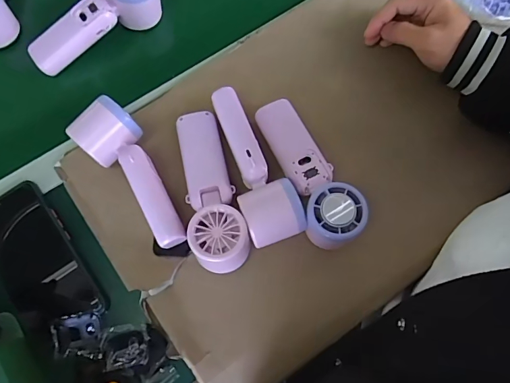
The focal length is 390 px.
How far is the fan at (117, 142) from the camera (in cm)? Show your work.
Edge pixels: (81, 113), (185, 240)
Actual size ≈ 16.9 cm
Size in pixels = √((185 − 81)² + (240 − 113)²) = 164 px
Depth = focal length × actual size / size in pixels = 390 × 16.9 / 164 = 40.2 cm
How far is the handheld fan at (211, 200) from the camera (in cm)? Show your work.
Edge pixels: (183, 115), (229, 273)
Actual size ≈ 16.3 cm
Size in pixels = √((229 − 183)² + (273 − 115)²) = 165 px
Depth = focal length × actual size / size in pixels = 390 × 16.3 / 165 = 38.5 cm
